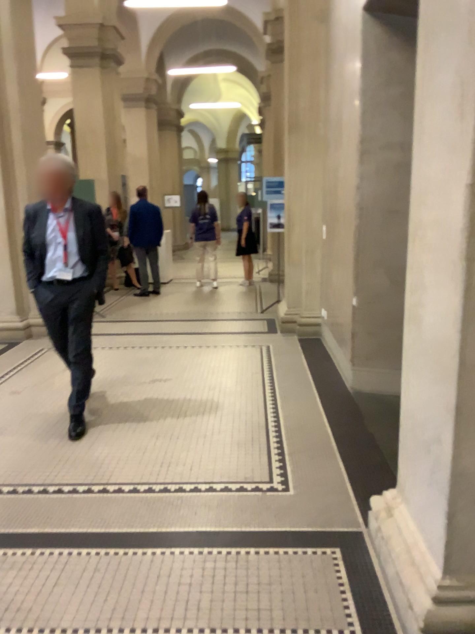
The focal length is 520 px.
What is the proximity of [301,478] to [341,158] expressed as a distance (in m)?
2.29

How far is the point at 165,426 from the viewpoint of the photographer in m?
3.50

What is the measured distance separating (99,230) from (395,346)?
233 cm

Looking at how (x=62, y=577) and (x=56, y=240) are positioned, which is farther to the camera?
(x=56, y=240)

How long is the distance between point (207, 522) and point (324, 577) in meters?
0.61

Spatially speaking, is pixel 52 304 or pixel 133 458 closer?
pixel 133 458

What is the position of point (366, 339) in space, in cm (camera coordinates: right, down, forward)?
(98, 22, 396)

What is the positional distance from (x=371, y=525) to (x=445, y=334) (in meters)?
0.93

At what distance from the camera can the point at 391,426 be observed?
3.44 metres

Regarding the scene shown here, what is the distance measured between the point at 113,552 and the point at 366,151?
296 cm

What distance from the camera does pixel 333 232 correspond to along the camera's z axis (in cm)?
402

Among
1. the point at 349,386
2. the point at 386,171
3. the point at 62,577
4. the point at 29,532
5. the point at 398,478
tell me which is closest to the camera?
the point at 398,478

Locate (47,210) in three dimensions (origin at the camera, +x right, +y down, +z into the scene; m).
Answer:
(-1.19, -0.63, 3.29)

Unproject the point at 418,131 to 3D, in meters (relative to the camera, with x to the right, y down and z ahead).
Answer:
(0.57, -0.56, 1.64)

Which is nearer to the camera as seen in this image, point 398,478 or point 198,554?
point 398,478

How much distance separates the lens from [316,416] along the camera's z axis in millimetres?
3588

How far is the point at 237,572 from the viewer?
2076 millimetres

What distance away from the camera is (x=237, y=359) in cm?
490

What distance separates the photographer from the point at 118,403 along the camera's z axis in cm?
390

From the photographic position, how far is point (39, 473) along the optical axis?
2.90m

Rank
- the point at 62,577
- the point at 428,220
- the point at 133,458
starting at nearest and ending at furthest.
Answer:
1. the point at 428,220
2. the point at 62,577
3. the point at 133,458

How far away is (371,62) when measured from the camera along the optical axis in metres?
3.57

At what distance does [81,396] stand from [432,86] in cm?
274
